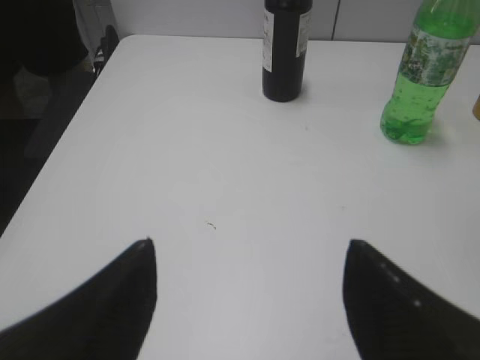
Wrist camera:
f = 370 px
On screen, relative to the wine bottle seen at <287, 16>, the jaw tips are lower.
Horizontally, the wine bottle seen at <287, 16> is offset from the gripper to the right.
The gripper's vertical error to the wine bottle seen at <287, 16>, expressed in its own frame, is 0.088 m up.
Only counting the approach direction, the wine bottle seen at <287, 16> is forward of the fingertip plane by 0.366 m.
